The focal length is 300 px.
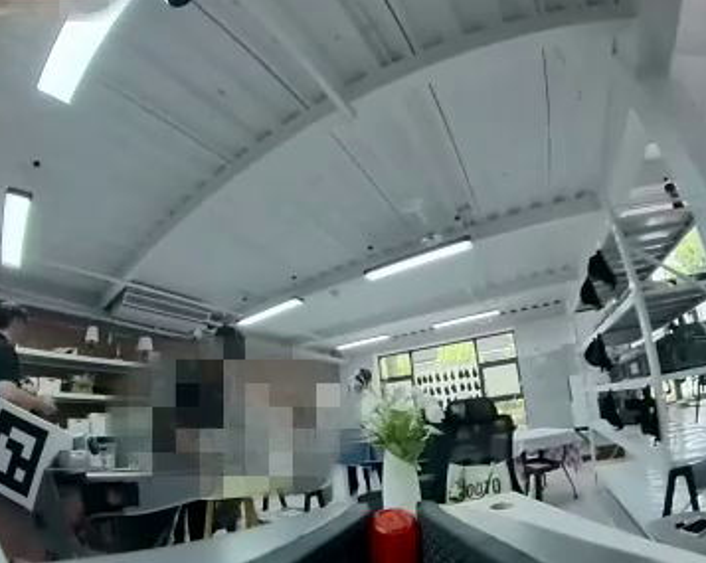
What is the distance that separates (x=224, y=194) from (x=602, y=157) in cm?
308.4

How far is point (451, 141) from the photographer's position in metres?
2.181

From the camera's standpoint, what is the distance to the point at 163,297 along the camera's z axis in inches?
148.83

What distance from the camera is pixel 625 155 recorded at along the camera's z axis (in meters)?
1.723

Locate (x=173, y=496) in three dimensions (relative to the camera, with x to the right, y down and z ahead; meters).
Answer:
(-0.144, 0.152, 0.174)

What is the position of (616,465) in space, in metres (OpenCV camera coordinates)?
(2.820, 1.826, 2.046)

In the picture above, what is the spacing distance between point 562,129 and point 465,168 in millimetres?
831

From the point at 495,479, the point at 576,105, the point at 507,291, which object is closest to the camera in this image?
the point at 495,479

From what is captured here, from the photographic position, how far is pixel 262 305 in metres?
4.450

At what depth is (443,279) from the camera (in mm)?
4244

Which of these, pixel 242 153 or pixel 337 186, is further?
pixel 337 186

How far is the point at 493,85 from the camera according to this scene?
68.36 inches

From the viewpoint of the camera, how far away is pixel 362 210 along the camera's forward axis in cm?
290.1

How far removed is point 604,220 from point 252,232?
373.2 cm

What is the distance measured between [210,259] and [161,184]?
119.5cm

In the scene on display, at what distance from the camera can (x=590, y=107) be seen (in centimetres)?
172.7

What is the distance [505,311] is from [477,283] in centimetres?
67.0

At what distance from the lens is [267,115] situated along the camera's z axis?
1.936 m

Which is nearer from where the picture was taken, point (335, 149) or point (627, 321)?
point (627, 321)

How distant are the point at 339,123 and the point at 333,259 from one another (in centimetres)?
197.0

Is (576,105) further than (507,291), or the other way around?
(507,291)

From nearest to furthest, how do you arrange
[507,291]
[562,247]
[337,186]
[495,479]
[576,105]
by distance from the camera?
[495,479] → [576,105] → [337,186] → [562,247] → [507,291]

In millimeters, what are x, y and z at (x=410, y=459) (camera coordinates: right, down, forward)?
(98, 314, 459)
